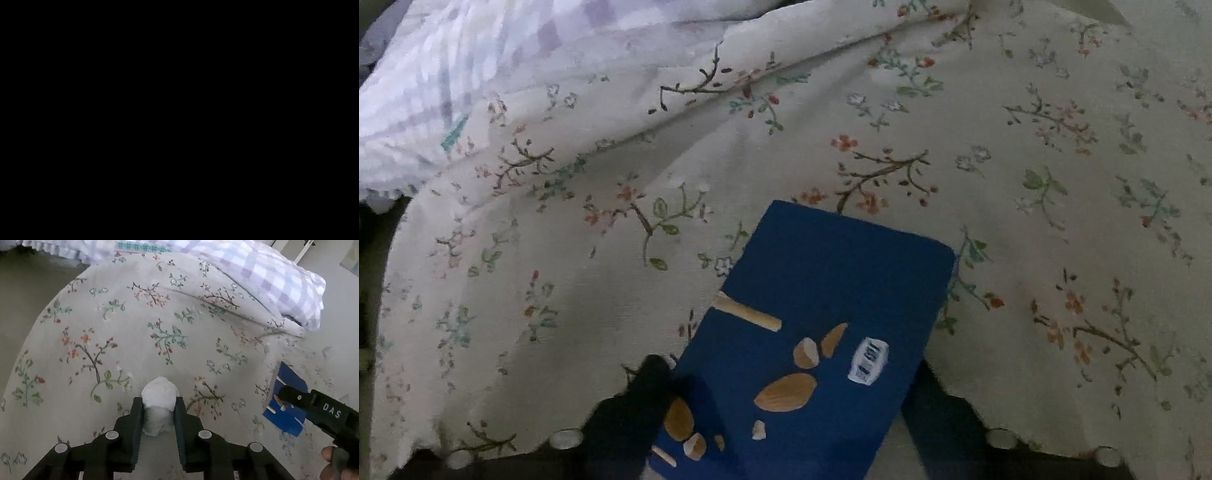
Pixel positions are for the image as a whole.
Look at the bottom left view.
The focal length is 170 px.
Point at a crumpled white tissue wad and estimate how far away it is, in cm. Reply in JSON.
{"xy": [159, 398], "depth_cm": 11.1}
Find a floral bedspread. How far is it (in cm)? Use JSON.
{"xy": [120, 327], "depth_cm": 16.3}
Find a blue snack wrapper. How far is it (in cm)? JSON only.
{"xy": [288, 422], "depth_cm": 15.3}
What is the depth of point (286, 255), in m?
1.60
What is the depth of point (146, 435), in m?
0.11
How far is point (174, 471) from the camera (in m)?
0.10
